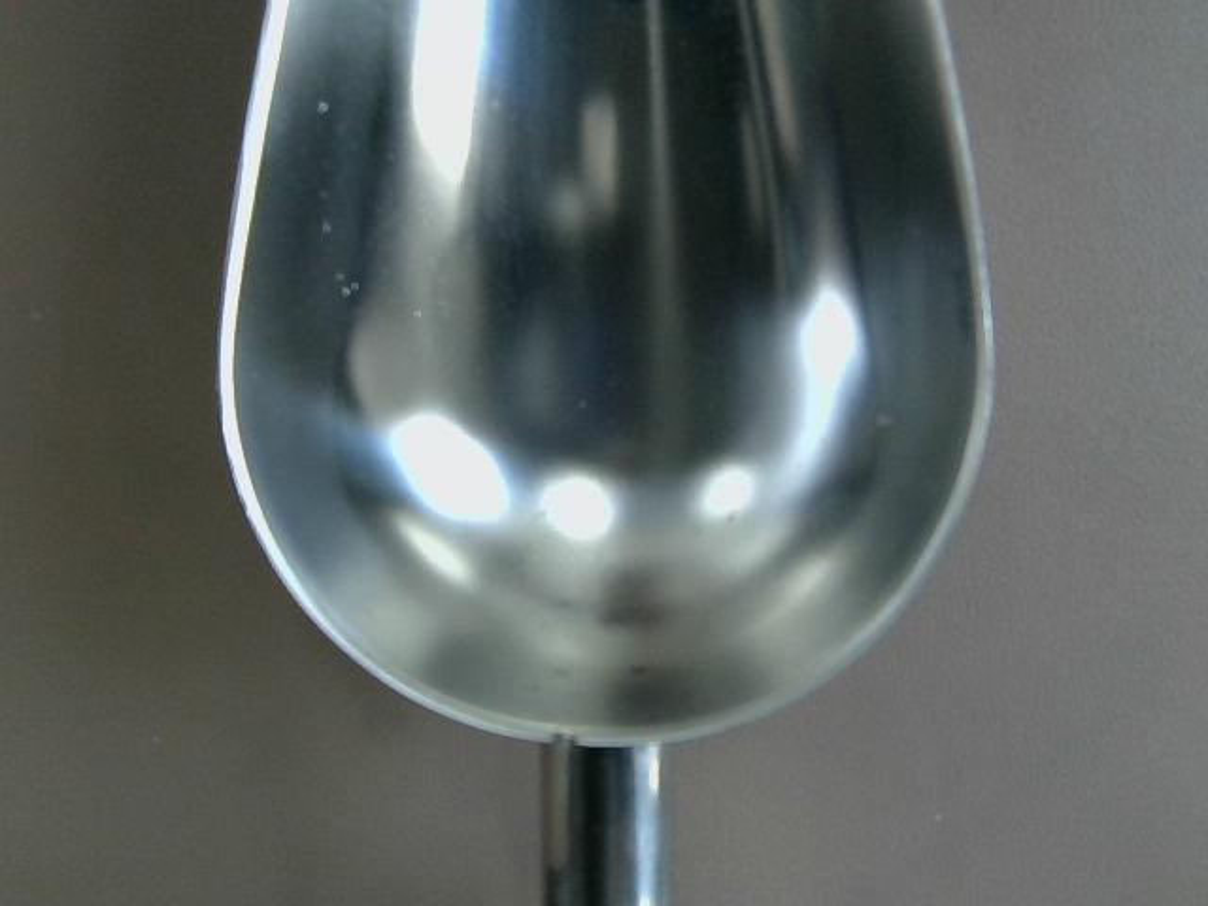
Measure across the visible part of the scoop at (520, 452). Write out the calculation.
Real size: about 9.9 cm
Opposite edges: (229, 452), (980, 452)
Size in the image = 980 - 229 = 751 px
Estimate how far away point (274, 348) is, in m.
0.114
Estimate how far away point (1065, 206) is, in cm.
14.8
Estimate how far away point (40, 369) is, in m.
0.156
